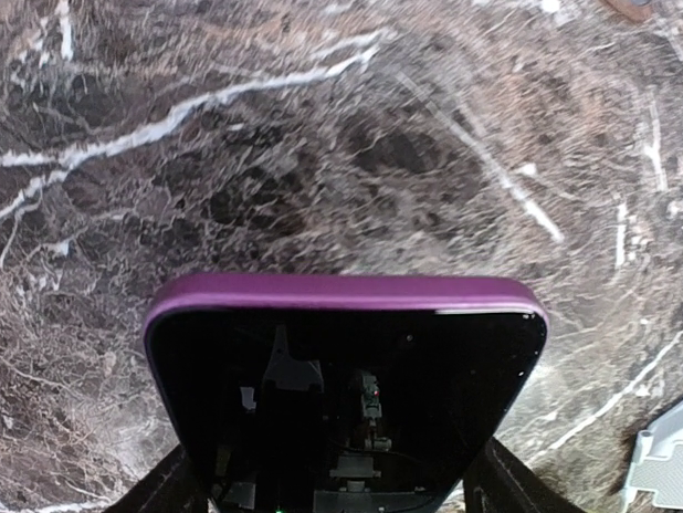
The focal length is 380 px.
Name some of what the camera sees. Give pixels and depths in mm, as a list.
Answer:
- phone [348, 400]: 67 mm

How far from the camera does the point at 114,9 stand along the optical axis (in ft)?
0.426

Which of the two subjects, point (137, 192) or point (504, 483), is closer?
point (504, 483)

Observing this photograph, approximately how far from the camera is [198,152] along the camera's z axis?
0.144 metres

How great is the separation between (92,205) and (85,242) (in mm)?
16

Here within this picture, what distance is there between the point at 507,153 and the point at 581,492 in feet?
0.793

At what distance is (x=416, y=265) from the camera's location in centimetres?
16.3

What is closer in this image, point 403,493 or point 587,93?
point 403,493

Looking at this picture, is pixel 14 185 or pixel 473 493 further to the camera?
pixel 14 185

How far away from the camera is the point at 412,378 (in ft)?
0.211

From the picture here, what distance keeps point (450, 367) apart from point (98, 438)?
17.3 centimetres

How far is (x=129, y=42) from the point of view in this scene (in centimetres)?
13.3

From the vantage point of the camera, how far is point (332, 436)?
0.234ft

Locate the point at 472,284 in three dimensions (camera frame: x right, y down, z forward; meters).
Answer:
(0.022, 0.005, 0.061)

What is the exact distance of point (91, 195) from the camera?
136mm

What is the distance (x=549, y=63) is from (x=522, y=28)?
0.025 m

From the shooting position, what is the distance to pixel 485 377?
64 mm

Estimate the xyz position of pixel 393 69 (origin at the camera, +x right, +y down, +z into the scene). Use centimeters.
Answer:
(2.4, -8.4, 15.5)
